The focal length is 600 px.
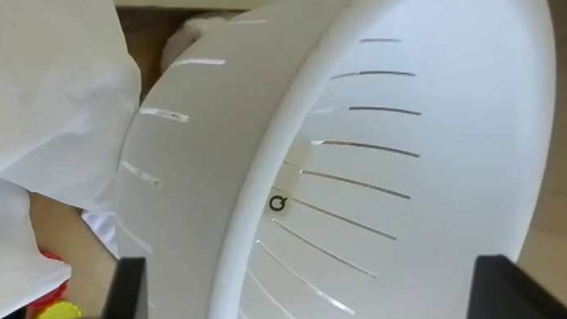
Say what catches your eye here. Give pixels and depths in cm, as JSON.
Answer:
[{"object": "colander", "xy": [353, 202], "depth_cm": 40.4}]

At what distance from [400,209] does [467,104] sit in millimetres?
78

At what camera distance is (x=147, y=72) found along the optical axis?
1.149ft

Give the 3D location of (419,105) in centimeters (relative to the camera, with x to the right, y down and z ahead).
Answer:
(7.8, -3.1, 37.0)

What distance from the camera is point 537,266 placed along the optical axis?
1.845 ft

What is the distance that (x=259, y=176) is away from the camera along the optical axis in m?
0.204

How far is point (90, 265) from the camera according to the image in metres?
0.341

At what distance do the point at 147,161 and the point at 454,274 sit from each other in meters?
0.208

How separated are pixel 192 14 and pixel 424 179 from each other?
0.568ft

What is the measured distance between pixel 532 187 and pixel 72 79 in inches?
10.28

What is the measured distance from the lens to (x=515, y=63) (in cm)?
32.4

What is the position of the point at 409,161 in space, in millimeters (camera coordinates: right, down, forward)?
(75, 2, 386)

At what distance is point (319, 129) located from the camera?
410 millimetres

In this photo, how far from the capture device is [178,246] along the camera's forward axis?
0.743 ft

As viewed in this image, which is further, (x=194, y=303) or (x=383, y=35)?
(x=383, y=35)

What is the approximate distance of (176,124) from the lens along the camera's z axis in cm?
25.5

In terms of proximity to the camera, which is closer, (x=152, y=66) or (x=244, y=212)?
(x=244, y=212)

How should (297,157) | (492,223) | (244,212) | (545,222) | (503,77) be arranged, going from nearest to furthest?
(244,212) < (503,77) < (492,223) < (297,157) < (545,222)
